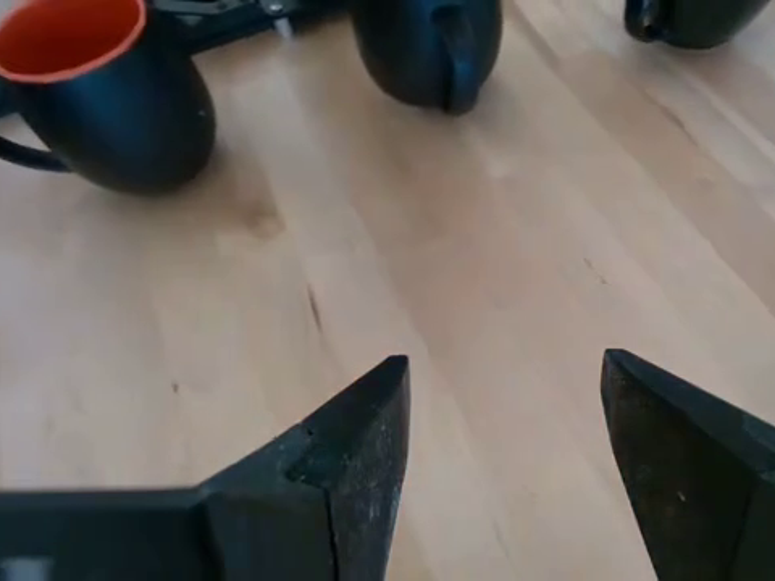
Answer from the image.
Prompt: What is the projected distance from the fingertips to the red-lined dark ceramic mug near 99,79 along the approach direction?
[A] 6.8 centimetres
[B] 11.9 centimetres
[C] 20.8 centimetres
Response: C

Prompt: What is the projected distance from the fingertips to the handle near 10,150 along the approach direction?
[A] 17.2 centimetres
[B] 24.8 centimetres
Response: B

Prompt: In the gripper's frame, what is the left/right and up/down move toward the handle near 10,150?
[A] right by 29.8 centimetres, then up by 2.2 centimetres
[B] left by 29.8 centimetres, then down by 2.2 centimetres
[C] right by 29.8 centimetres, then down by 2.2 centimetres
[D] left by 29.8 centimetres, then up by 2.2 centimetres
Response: D

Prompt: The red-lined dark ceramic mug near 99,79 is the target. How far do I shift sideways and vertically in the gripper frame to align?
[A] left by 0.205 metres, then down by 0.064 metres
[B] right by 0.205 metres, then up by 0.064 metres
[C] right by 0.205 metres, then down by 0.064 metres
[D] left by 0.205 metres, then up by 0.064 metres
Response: D

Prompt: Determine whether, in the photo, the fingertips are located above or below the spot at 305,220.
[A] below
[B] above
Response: A

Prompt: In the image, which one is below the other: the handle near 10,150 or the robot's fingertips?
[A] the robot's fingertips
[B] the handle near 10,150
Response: A

